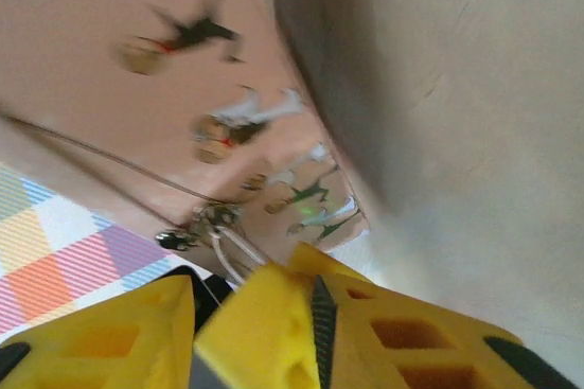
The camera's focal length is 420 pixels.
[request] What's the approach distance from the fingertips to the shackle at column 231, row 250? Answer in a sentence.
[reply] Along the gripper's pointing direction, the shackle at column 231, row 250 lies ahead of the fingertips by 7 centimeters.
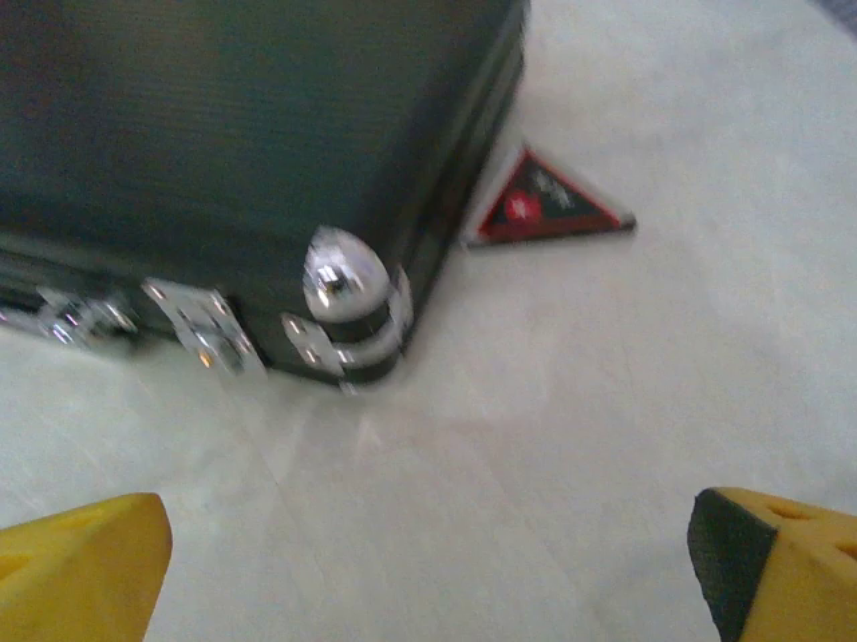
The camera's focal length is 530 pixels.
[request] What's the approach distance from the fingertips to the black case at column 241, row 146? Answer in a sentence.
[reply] Along the gripper's pointing direction, the black case at column 241, row 146 lies ahead of the fingertips by 9 centimeters.
